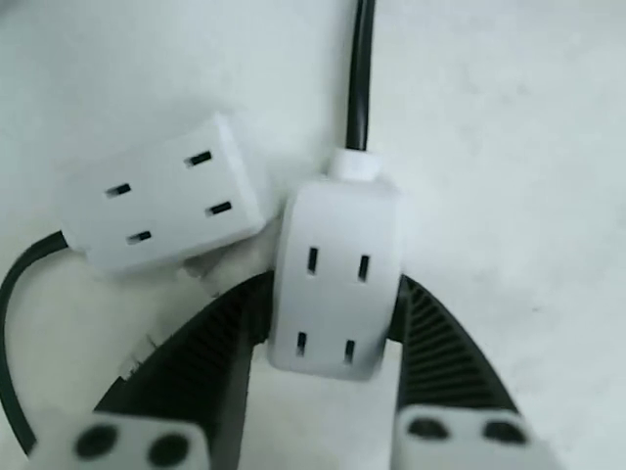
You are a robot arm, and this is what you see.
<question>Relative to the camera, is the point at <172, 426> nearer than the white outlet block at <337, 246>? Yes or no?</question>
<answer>Yes</answer>
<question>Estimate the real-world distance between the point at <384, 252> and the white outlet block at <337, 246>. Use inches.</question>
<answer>They're about 0.5 inches apart.</answer>
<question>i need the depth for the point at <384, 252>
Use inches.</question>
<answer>Depth: 4.3 inches.</answer>
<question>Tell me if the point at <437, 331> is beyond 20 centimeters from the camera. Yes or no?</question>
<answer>No</answer>
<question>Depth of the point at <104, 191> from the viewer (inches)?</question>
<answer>It's roughly 4.5 inches from the lens.</answer>
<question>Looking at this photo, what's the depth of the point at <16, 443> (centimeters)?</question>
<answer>That's 17.7 centimeters.</answer>
